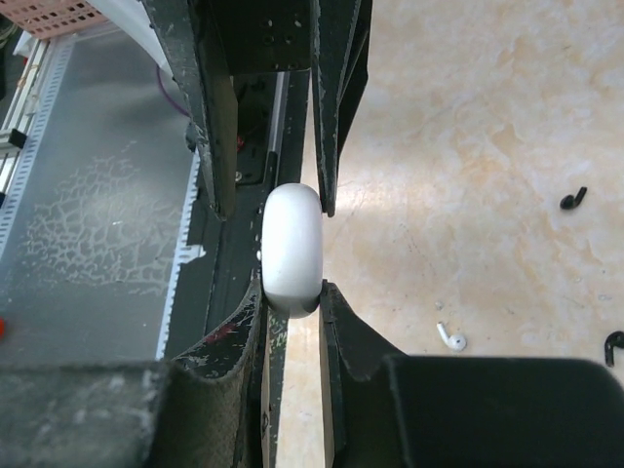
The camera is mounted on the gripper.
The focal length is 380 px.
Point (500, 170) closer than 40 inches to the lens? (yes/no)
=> Yes.
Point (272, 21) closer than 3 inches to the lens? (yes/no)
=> No.
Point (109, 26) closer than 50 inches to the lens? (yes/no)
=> Yes.
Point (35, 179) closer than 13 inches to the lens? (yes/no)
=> No.
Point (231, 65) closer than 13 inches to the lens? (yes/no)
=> Yes.
